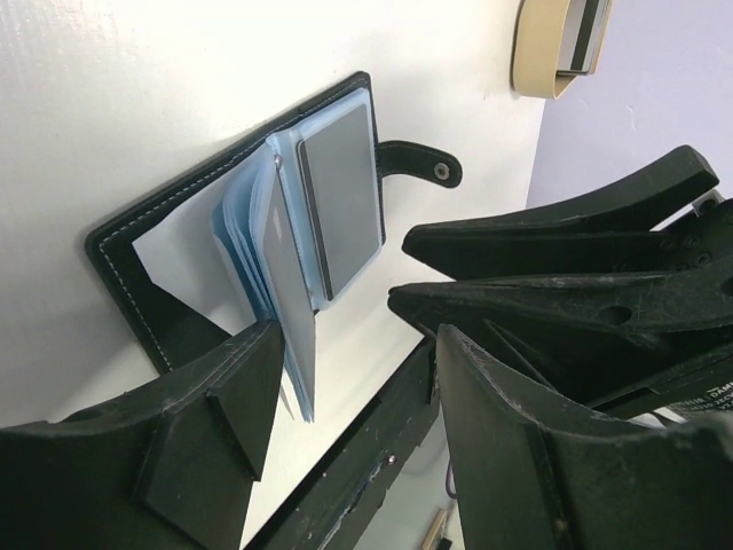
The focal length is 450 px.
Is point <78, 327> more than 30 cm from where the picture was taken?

nope

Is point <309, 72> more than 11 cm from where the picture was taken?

yep

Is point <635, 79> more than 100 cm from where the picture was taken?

nope

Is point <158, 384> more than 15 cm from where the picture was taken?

nope

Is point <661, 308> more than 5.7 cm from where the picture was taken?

yep

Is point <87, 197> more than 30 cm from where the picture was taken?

nope

